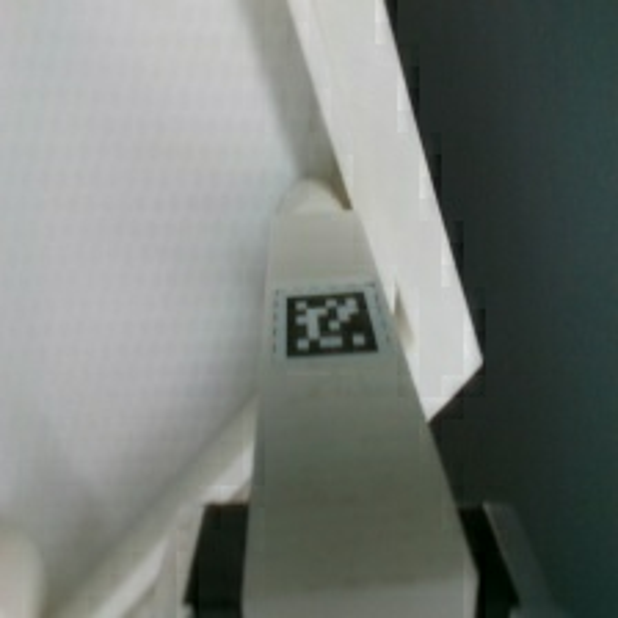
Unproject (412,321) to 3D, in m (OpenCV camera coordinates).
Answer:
(0.038, 0.004, 0.165)

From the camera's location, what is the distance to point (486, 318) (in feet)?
0.645

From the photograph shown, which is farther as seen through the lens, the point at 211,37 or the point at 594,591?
the point at 594,591

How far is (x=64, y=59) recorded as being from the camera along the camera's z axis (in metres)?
0.164

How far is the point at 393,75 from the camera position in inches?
5.83

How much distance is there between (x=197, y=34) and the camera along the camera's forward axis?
166mm

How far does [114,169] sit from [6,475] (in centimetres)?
9.3

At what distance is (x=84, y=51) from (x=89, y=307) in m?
0.057

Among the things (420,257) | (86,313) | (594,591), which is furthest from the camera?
(594,591)

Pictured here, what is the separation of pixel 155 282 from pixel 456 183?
128 millimetres

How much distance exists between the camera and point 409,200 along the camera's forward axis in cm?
15.6

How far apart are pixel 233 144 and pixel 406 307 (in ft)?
0.253

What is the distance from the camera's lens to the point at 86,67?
0.542 feet

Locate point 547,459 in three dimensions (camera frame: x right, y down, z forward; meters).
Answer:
(0.113, 0.042, 0.212)

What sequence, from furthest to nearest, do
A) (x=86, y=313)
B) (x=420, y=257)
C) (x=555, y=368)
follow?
(x=555, y=368) > (x=86, y=313) > (x=420, y=257)

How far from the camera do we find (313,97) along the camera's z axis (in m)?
0.172

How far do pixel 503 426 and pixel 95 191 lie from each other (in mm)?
189

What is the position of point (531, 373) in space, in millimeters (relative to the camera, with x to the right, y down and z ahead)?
(101, 18, 203)

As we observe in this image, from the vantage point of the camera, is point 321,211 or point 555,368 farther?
point 555,368

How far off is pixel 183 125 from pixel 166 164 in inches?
0.44

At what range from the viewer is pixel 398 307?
0.168 m

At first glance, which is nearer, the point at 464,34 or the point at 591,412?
the point at 464,34

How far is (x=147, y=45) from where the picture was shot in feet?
0.543
